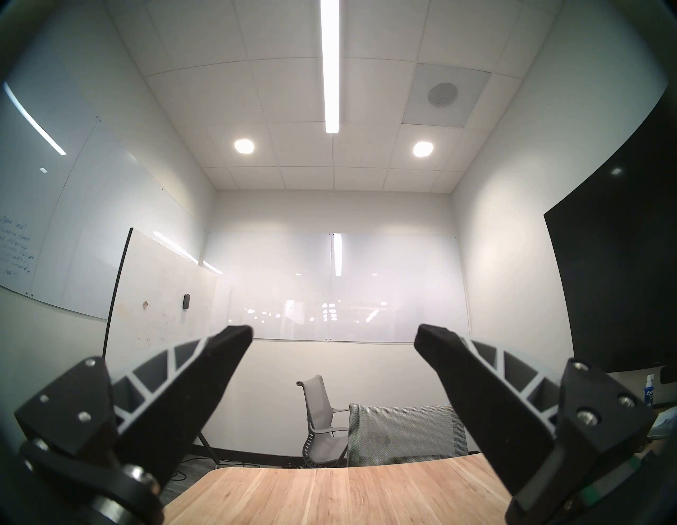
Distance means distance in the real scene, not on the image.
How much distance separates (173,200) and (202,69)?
121.7 cm

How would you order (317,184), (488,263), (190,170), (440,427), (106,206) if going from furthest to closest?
(317,184) > (190,170) > (488,263) > (106,206) > (440,427)

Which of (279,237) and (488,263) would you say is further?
(279,237)

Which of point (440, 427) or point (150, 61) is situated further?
point (150, 61)

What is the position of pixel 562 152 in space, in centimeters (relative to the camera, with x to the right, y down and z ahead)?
(143.4, -69.0, 138.2)

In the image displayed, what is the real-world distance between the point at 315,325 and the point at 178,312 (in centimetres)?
129.3

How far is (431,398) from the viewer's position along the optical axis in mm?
2390

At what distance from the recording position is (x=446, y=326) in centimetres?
263.4

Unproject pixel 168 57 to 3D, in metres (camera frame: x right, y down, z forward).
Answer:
(-1.275, -1.533, 1.578)

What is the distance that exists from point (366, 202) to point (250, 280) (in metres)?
1.677

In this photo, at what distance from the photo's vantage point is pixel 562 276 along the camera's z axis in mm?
1291

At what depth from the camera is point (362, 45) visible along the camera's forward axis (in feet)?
5.174

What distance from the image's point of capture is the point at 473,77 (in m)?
1.726

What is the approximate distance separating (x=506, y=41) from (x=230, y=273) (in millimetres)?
3247

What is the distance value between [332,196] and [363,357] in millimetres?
1936

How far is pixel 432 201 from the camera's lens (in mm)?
3172

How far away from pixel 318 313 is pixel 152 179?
2.010 m

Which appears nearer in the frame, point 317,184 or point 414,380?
point 414,380

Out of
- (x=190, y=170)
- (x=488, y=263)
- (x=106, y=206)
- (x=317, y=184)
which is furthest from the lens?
(x=317, y=184)

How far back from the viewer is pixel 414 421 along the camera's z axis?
946 mm

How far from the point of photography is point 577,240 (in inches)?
46.43

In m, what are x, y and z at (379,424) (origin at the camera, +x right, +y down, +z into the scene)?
(0.166, 0.629, 0.940)

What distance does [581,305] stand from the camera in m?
1.140
